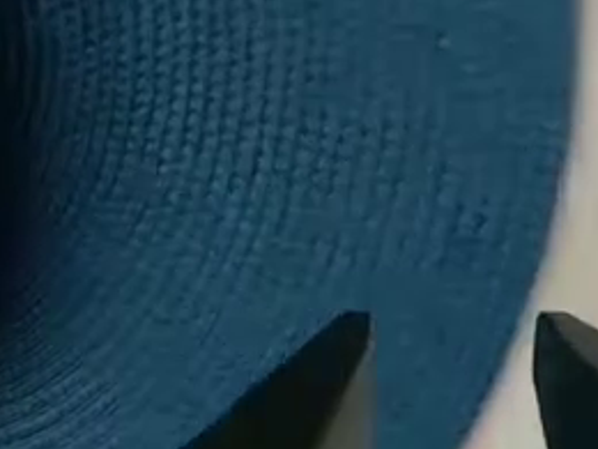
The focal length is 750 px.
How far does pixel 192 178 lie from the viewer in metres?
0.187

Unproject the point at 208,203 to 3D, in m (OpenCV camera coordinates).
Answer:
(-0.022, -0.005, 0.187)

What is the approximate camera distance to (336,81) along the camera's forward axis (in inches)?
6.67

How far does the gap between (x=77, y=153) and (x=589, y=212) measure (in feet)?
0.427

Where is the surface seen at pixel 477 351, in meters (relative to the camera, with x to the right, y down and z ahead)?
(0.040, 0.028, 0.162)

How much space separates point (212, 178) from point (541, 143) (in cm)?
8.0

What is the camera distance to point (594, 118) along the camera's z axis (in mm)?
148

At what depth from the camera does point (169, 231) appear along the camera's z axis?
7.53 inches

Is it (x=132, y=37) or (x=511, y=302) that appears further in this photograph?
(x=132, y=37)

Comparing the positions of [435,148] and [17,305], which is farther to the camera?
[17,305]

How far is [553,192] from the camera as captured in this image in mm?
153

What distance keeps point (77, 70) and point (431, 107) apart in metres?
0.094

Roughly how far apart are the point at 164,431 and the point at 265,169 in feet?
0.245

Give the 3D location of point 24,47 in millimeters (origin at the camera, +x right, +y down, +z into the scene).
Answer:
(-72, -47, 203)

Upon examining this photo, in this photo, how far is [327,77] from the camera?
17.0 centimetres

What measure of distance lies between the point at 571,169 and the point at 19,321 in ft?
0.504

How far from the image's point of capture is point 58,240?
0.206 meters

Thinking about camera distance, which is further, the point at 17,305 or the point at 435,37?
the point at 17,305

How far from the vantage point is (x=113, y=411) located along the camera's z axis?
20.4 centimetres

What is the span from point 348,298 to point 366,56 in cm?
5.6

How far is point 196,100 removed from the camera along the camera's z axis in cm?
18.5
